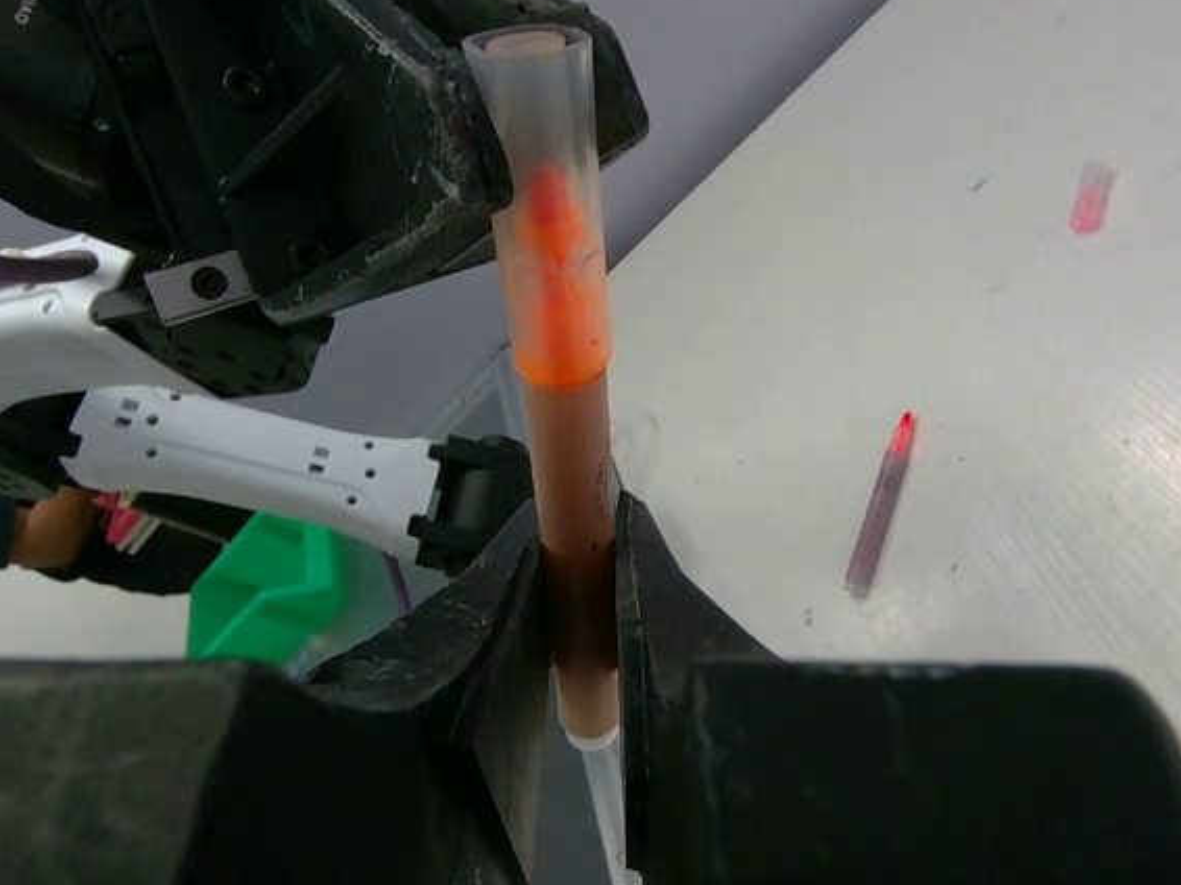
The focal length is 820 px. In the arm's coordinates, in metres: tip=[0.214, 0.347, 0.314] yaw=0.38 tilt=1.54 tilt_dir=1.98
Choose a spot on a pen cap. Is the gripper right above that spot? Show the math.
Pen cap: at (531, 72)
Where the gripper would land: (1108, 799)
Offset right in the picture ~ 0.057 m (measured in the arm's xy plane; from this camera angle, the point appears left of the landing spot)
Offset up in the picture ~ -0.002 m
Picture right, in the arm's axes = (cos(yaw), sin(yaw)) = (cos(0.38), sin(0.38)) = (0.929, 0.371)
Picture up, in the arm's axes = (-sin(yaw), cos(yaw)) = (-0.371, 0.929)
Move = offset right * picture right + offset up * picture up = 0.057 * (0.929, 0.371) + (-0.002) * (-0.371, 0.929) = (0.054, 0.019) m
Target = tip + move = (0.214, 0.347) + (0.054, 0.019) = (0.268, 0.366) m
Distance to move = sqrt(0.054**2 + 0.019**2) = 0.057 m
Lined up (within 0.02 m)? 0.057 >= 0.02, so no
